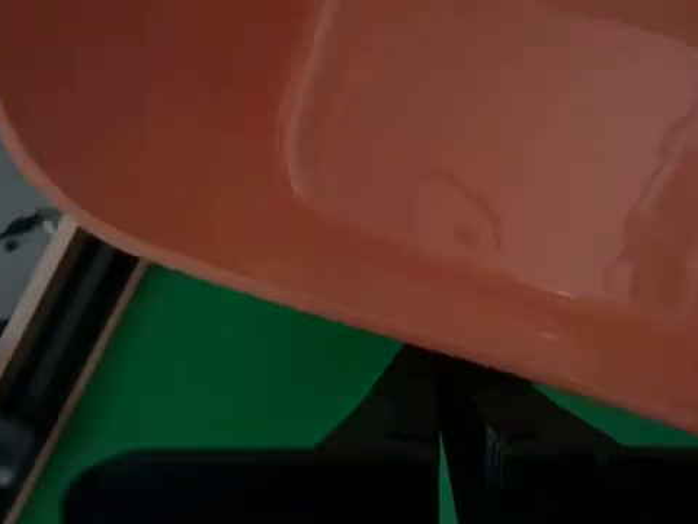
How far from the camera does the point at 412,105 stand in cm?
16.9

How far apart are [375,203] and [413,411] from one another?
0.113m

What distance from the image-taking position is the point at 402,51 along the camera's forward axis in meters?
0.169

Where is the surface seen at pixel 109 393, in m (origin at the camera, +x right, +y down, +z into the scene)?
(-0.104, 0.058, 0.214)

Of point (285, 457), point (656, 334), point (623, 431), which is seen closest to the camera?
point (285, 457)

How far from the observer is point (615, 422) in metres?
0.178

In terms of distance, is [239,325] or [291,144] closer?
[291,144]

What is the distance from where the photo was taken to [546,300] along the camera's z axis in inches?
6.36

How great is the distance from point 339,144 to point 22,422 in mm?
172

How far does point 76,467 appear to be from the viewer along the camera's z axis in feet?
0.705

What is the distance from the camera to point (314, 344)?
20.1 centimetres

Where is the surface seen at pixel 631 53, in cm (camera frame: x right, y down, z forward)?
(10.1, -7.4, 15.9)

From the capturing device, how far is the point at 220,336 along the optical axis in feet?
0.680

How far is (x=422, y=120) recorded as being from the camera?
169 millimetres

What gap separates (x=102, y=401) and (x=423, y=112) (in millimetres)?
183

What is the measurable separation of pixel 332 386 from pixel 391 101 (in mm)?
116

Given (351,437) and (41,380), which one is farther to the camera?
(41,380)

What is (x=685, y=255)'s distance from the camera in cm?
15.6

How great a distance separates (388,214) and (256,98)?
60 millimetres

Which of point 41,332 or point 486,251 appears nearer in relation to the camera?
point 486,251

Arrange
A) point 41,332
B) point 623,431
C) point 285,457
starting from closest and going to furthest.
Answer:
1. point 285,457
2. point 623,431
3. point 41,332

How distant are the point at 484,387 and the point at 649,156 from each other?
13.4 cm

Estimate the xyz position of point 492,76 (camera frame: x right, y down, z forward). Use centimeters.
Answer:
(5.2, -6.7, 16.6)
